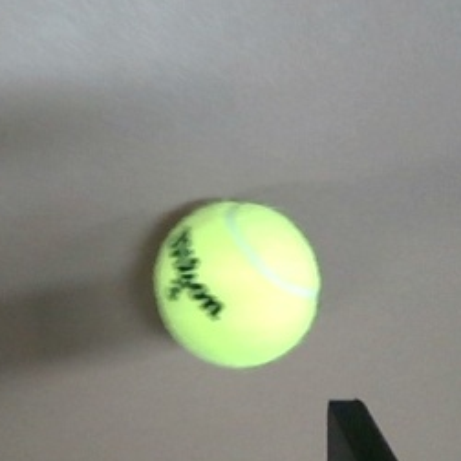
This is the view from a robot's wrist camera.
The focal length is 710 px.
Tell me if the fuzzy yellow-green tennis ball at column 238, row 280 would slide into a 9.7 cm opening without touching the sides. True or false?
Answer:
true
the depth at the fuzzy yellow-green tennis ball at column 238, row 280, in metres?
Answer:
0.275 m
